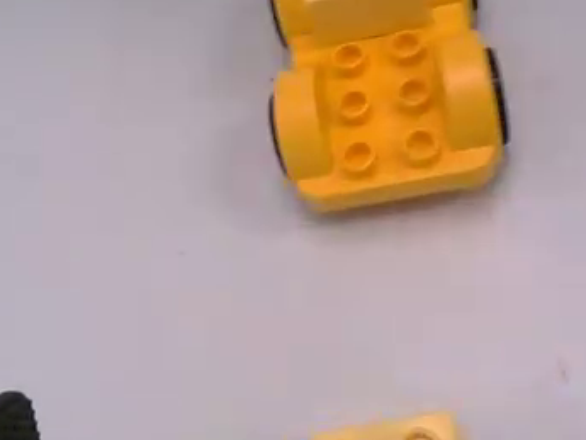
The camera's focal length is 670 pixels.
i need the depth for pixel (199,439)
17.6 centimetres

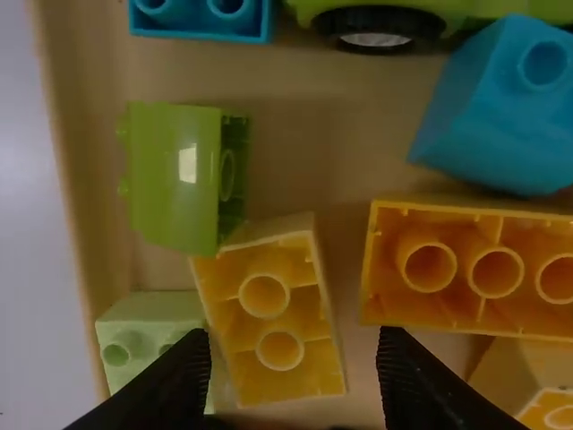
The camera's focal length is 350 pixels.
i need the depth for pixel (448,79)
9.3 centimetres

